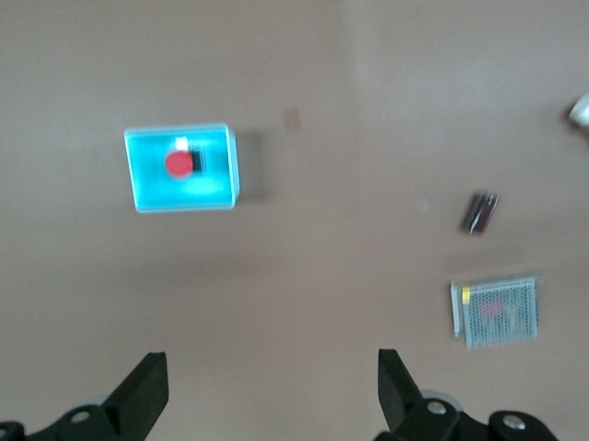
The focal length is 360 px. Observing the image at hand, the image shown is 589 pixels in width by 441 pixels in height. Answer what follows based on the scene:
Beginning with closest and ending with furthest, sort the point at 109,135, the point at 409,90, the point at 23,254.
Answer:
1. the point at 409,90
2. the point at 109,135
3. the point at 23,254

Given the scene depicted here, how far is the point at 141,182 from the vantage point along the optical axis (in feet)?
1.682

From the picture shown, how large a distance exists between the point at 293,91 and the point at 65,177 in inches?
15.26

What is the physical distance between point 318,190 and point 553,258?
391 millimetres

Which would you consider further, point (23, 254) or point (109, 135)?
point (23, 254)

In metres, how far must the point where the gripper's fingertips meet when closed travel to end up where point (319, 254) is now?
0.419

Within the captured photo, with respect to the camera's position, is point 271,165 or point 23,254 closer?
point 271,165

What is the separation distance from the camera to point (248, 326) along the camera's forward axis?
0.614m

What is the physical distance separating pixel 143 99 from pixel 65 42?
136mm

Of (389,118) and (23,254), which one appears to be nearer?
(389,118)

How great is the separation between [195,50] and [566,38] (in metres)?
0.523

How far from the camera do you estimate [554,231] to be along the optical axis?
555 millimetres

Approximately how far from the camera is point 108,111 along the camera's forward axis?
0.542m

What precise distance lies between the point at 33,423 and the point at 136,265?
1.303ft

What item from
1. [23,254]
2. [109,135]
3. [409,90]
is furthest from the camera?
[23,254]

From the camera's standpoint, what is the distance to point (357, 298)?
594 mm

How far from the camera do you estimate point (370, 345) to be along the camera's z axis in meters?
0.613

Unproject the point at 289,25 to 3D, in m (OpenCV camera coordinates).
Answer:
(-0.011, -0.284, 0.505)

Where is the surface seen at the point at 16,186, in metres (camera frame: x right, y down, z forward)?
(-0.458, -0.061, 0.575)

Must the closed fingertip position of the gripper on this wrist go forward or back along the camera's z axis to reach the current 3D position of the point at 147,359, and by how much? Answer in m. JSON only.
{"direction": "back", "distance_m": 0.025}

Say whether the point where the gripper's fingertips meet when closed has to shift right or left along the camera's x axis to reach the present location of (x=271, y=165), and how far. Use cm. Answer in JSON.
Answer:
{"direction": "left", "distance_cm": 2.9}

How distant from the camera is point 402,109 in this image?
0.524m

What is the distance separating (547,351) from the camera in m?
0.602

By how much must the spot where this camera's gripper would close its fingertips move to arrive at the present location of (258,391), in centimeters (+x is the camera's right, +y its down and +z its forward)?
(-6.1, 24.1, 47.9)

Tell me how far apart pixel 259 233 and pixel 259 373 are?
258 mm

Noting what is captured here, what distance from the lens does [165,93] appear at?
0.533 meters

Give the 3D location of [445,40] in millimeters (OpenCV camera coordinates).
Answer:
(210, -260, 500)
